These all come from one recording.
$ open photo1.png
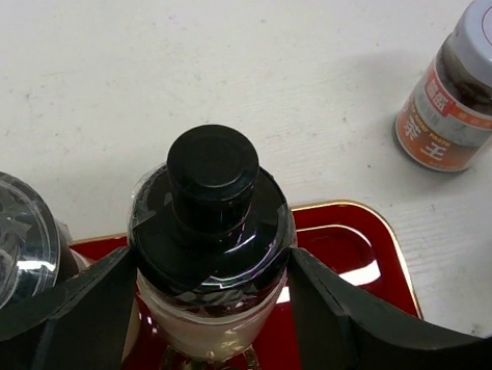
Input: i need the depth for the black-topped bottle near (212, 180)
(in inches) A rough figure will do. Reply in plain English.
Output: Close to 4 in.
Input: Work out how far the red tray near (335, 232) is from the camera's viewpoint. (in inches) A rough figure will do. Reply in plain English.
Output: Roughly 10 in from the viewpoint.
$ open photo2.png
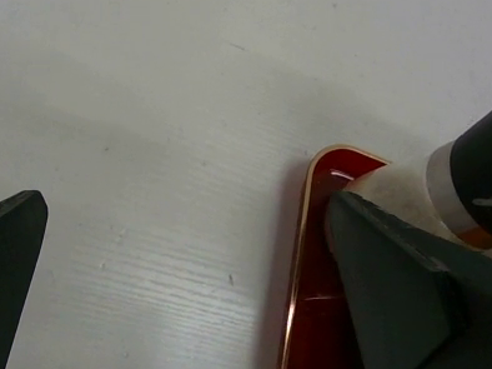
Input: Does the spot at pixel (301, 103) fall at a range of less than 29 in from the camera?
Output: yep
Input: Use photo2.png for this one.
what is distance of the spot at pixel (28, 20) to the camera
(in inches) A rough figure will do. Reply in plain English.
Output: The camera is 10 in from the spot at pixel (28, 20).
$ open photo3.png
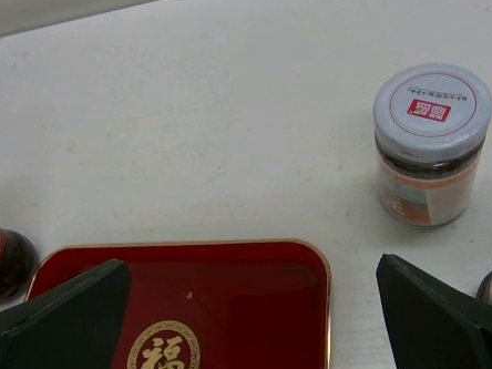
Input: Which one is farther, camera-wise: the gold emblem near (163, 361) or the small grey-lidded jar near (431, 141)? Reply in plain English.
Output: the gold emblem
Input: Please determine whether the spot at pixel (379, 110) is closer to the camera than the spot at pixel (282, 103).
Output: yep
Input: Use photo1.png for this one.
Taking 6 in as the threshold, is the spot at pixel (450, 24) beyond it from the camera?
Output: yep
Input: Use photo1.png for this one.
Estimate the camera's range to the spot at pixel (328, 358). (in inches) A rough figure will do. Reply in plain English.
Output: 4 in or so.
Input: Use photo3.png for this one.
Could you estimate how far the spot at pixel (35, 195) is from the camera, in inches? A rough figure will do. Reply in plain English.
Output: Estimated at 17 in.
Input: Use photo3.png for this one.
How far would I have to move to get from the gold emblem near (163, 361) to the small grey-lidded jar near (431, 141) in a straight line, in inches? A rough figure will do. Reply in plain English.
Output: About 9 in.
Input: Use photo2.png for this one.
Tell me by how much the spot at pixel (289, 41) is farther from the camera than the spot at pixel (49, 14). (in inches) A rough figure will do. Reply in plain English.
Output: It's 3 in farther away.
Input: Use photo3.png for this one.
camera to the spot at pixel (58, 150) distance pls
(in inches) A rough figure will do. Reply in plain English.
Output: The camera is 18 in from the spot at pixel (58, 150).
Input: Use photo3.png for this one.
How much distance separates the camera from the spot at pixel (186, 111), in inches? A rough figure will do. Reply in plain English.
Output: Around 17 in.
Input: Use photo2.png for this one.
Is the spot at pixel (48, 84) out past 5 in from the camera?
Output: yep
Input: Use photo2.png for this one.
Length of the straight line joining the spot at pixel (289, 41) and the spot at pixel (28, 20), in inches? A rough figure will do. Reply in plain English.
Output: Approximately 7 in.
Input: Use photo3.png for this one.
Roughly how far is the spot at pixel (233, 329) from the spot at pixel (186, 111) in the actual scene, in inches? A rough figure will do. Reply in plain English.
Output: ~9 in
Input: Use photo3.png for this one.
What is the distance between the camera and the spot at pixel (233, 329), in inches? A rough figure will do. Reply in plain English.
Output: It's about 12 in away.
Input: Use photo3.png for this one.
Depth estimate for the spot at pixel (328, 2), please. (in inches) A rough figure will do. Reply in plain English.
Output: Roughly 18 in from the viewpoint.
